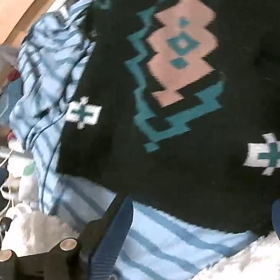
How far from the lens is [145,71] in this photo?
0.360 meters

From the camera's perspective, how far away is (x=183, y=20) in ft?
1.025

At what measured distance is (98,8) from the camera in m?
0.441

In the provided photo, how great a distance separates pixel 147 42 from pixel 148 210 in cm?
25.3

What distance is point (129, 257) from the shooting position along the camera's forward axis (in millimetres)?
344

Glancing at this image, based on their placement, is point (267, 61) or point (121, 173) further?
point (121, 173)

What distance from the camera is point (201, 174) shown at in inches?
11.24

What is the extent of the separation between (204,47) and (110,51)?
17.9 centimetres

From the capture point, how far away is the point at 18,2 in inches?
23.11

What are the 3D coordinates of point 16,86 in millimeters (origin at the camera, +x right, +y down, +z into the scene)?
(-477, -190, 803)

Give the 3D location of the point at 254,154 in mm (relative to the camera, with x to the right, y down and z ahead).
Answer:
(128, 16, 248)

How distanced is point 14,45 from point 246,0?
30.55 inches

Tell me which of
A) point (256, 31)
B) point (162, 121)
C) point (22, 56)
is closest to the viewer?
point (256, 31)

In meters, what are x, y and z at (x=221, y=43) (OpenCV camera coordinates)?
(0.100, -0.124, 0.277)

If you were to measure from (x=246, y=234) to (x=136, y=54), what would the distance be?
0.307m

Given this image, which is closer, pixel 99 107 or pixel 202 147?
pixel 202 147

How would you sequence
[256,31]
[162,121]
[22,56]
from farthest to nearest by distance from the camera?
[22,56], [162,121], [256,31]

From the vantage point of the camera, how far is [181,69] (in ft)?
1.056

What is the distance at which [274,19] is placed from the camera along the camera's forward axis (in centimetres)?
22.4

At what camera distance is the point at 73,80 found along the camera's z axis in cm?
49.6

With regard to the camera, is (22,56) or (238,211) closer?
(238,211)

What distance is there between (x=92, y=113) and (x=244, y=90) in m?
0.256

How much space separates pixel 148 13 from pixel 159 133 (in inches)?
7.74
